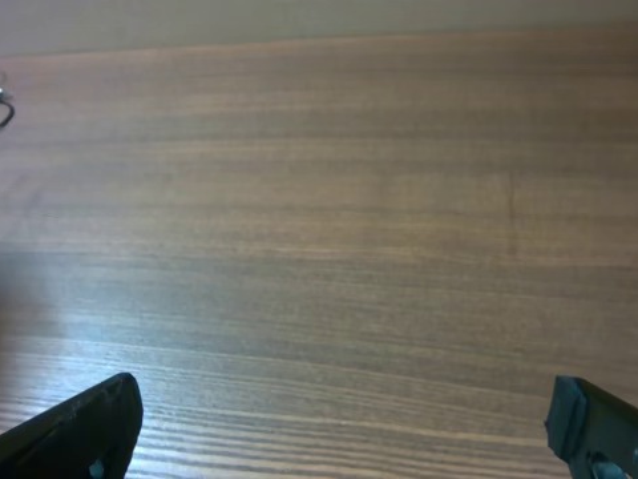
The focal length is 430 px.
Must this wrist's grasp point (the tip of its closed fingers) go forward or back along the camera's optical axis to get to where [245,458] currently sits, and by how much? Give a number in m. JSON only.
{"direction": "forward", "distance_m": 0.146}

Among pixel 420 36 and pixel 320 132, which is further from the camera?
pixel 420 36

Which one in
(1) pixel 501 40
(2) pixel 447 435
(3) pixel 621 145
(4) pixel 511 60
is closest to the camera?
(2) pixel 447 435

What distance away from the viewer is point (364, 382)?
0.842 feet

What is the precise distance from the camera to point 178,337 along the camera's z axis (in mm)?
300

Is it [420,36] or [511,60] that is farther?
[420,36]

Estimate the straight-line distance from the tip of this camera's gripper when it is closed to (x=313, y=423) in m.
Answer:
0.17

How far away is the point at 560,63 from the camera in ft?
1.49

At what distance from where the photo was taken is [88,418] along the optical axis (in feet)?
0.26

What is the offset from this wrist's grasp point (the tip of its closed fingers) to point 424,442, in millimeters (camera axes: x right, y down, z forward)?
(50, 75, 134)

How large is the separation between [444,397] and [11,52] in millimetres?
802

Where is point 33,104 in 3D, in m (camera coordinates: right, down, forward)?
(-0.361, -0.172, 0.572)

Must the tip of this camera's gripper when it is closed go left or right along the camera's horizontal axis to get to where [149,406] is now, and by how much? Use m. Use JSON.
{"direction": "left", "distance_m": 0.110}

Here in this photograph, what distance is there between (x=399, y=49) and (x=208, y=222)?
333 mm

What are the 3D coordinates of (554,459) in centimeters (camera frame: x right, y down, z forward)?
(12.1, 11.3, 21.1)

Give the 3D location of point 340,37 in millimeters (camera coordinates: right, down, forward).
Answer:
(30, -270, 575)

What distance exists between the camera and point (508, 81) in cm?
44.4

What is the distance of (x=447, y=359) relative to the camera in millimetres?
257

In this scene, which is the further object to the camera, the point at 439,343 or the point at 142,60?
the point at 142,60

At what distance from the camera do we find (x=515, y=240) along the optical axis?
12.05 inches

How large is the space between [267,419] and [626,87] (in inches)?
17.82

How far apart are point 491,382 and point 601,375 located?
6.3 cm

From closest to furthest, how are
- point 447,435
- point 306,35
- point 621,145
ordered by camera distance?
1. point 447,435
2. point 621,145
3. point 306,35

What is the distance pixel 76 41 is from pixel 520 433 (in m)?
0.75

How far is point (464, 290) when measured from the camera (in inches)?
11.27

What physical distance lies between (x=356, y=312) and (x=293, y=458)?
0.10m

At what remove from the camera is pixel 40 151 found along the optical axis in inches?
19.44
